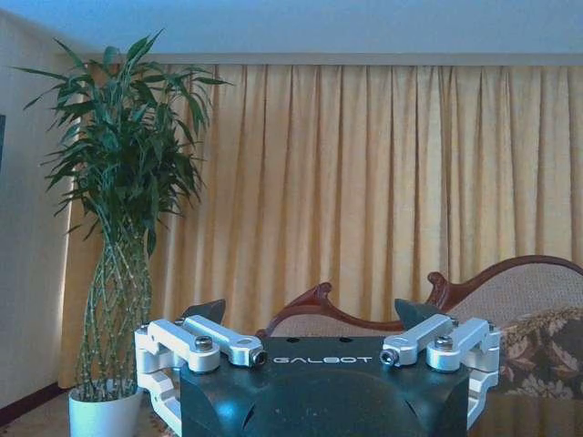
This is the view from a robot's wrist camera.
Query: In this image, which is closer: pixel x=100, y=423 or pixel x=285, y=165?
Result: Pixel x=100, y=423.
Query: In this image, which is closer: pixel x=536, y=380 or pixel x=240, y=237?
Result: Pixel x=536, y=380.
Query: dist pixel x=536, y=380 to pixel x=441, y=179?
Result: 1.29 meters.
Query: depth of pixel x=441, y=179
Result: 2.32 meters.
